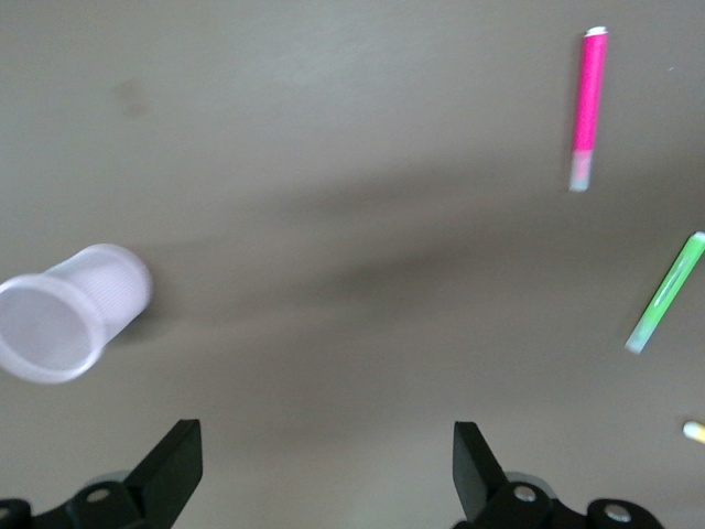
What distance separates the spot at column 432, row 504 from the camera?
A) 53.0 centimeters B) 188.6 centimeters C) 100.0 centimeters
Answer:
A) 53.0 centimeters
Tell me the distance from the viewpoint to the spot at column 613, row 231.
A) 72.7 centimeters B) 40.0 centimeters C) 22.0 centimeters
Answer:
B) 40.0 centimeters
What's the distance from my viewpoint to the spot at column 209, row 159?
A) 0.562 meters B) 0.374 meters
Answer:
B) 0.374 meters
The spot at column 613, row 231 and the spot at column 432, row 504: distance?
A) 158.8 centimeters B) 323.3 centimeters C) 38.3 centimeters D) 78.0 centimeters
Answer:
C) 38.3 centimeters
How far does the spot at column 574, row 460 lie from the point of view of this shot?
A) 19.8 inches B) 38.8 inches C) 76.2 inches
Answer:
A) 19.8 inches
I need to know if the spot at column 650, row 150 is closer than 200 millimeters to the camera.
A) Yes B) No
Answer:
B) No
